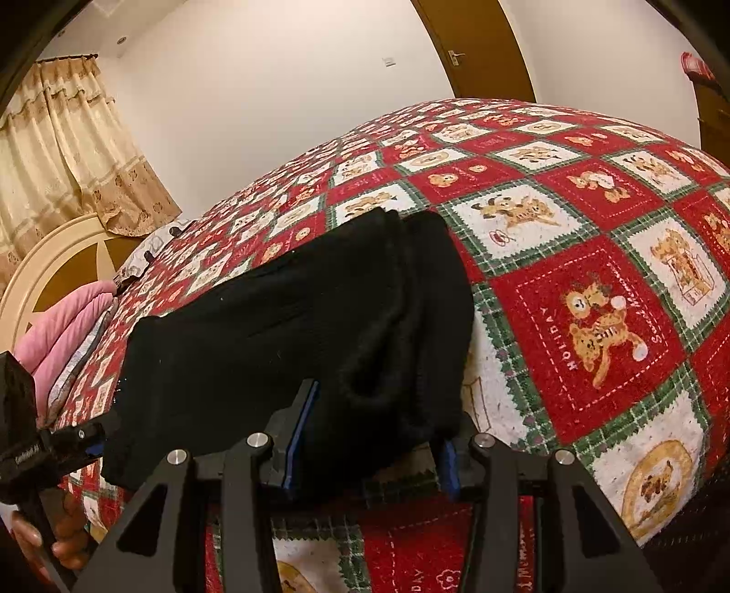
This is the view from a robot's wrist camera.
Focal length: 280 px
- Order pixel (290, 155) and pixel (294, 381) by distance to the camera: which is closest? Tell me briefly.
- Looking at pixel (290, 155) and pixel (294, 381), what sits nearer the lens is pixel (294, 381).
- Check the photo: how much farther is pixel (416, 210) than pixel (364, 231), in cm? Tell me briefly.
- The depth of pixel (416, 210) exceeds that of pixel (364, 231) by 8.7 centimeters.
- distance camera pixel (203, 433)
[cm] Tell me briefly.
- The distance between the lens and pixel (203, 433) is 12.0 centimeters.
- farther from camera: pixel (421, 151) or pixel (354, 241)? Tell me briefly.
- Checking pixel (421, 151) against pixel (354, 241), the farther from the camera turns out to be pixel (421, 151).
- Next, the distance between pixel (364, 231) and pixel (354, 241). [cm] Tell me briefly.
- Going straight from pixel (364, 231) to pixel (354, 241) covers 0.7 centimeters.
- distance pixel (416, 210) and pixel (421, 151)
[cm] Tell me briefly.
- The distance of pixel (416, 210) from pixel (421, 151) is about 23.5 centimeters.
